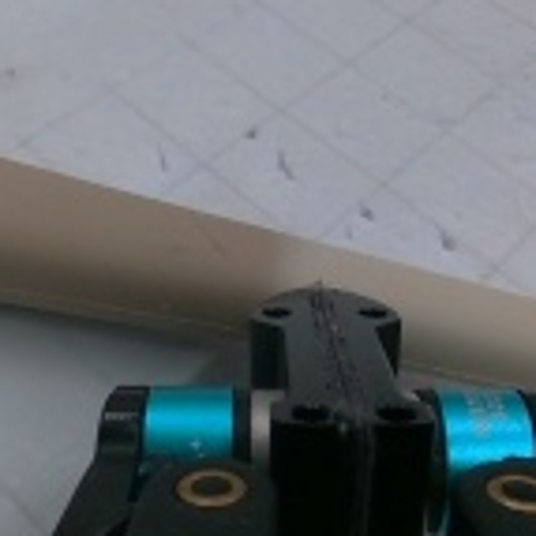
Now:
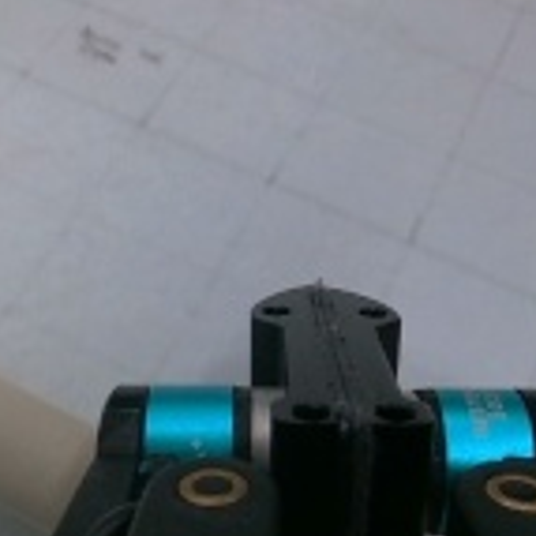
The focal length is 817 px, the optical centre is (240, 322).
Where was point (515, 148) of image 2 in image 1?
out of view
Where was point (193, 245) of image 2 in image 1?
out of view
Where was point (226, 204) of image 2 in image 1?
out of view
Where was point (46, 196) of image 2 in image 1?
out of view
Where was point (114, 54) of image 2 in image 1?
out of view
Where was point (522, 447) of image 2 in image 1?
on the gripper
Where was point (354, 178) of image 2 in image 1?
out of view
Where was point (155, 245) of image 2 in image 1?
out of view
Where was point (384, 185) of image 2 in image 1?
out of view
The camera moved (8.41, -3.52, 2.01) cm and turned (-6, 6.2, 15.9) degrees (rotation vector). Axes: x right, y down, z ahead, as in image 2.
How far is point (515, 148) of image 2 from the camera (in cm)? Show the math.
Match in image 1: out of view, so can't triangulate
Depth by eye ≈ 13.7 cm
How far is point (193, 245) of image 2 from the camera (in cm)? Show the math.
Match in image 1: out of view, so can't triangulate
Depth by eye ≈ 12.5 cm
